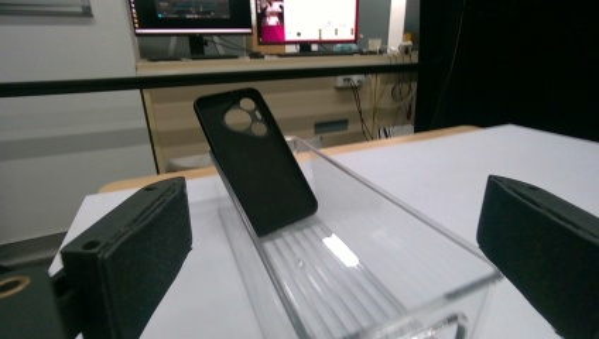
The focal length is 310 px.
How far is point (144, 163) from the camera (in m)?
1.34
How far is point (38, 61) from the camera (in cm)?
108.1
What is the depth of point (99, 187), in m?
1.30
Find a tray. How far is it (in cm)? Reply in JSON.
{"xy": [375, 269], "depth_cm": 23.5}
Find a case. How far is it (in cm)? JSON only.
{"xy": [257, 163], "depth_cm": 31.9}
